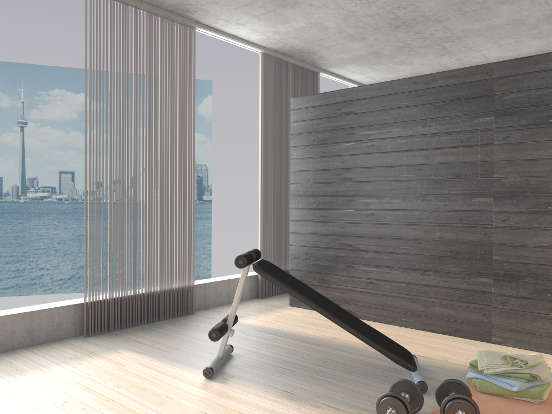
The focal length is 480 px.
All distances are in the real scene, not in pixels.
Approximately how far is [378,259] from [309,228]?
31.8 inches

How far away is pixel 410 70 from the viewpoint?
20.0 feet

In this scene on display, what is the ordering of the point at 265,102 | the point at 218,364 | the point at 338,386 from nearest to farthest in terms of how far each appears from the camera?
the point at 338,386, the point at 218,364, the point at 265,102

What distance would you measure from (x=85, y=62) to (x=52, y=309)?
191 cm

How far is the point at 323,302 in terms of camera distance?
9.78ft

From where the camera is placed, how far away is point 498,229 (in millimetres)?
3613

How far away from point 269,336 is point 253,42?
10.0 feet

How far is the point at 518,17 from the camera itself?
14.3 feet

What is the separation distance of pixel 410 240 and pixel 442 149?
2.63 ft

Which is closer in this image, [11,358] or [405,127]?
[11,358]

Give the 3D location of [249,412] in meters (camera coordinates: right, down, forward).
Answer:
(-0.13, 1.04, 2.42)

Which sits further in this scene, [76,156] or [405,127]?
[76,156]

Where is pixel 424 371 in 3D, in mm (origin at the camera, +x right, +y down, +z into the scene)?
(942, 1044, 3032)

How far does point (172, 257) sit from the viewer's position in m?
4.40

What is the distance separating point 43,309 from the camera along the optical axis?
3570mm

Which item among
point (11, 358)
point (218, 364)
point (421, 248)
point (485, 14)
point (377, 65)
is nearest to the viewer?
point (218, 364)

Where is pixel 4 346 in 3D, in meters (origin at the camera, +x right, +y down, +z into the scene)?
(-1.91, 0.99, 3.37)

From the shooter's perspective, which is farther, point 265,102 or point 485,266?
point 265,102

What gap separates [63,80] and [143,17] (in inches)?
1195

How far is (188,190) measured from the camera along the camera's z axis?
4509 mm

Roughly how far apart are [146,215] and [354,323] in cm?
211

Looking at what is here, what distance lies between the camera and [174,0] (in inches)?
158

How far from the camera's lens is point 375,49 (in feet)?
17.3
